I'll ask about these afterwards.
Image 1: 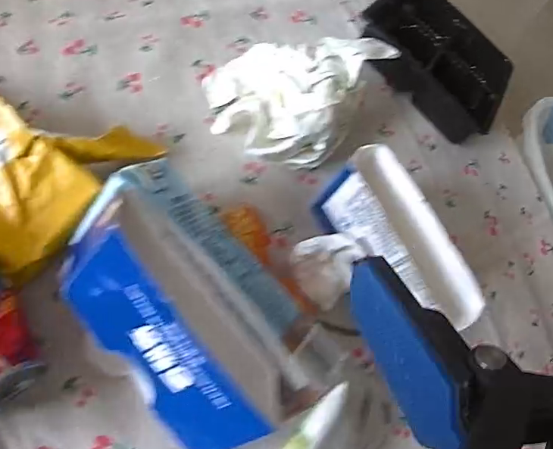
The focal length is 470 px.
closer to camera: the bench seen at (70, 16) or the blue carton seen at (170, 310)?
The blue carton
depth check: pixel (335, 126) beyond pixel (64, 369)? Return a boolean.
True
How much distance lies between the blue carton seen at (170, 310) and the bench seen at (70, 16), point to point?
~0.212 m
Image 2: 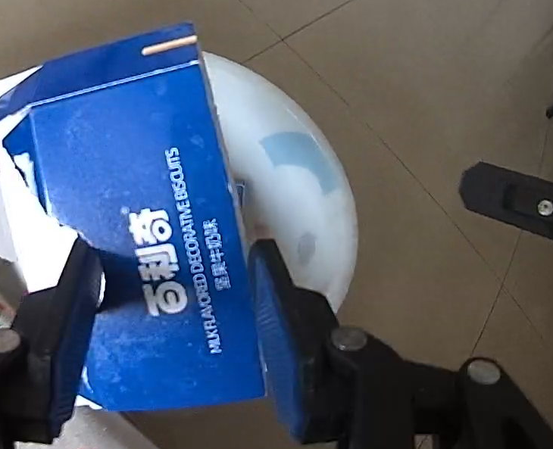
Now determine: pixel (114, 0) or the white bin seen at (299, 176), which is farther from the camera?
Pixel (114, 0)
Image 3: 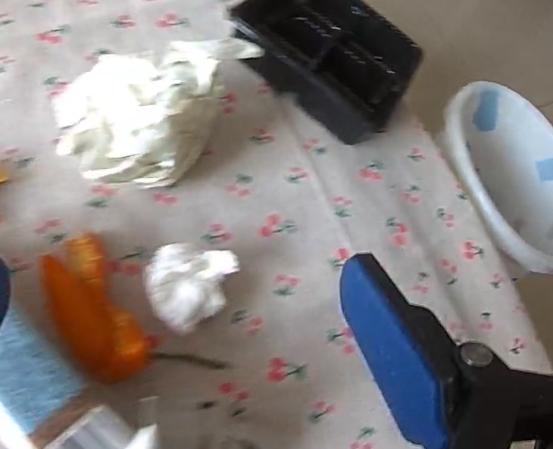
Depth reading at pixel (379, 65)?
~0.335 m
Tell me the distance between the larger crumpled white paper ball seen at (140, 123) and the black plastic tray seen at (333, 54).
~0.156 m
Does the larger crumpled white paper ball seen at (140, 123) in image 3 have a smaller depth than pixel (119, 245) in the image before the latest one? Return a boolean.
False
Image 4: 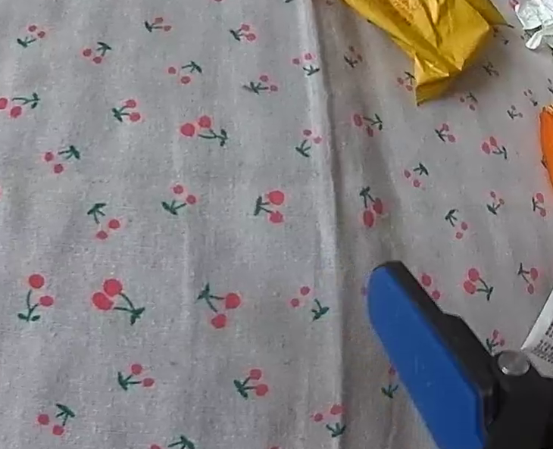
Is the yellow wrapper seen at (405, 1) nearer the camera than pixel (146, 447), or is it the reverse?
Pixel (146, 447)
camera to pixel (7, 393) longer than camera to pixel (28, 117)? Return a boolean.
False
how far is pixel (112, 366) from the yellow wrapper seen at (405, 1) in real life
~0.224 m
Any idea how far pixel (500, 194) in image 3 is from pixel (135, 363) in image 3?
~0.449 m
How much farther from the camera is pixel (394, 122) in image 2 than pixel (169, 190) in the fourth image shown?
0.635 m
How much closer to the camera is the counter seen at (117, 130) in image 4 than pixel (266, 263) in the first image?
0.052 m
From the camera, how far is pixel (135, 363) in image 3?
~0.180 m
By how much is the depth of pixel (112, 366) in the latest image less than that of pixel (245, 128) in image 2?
0.151 m
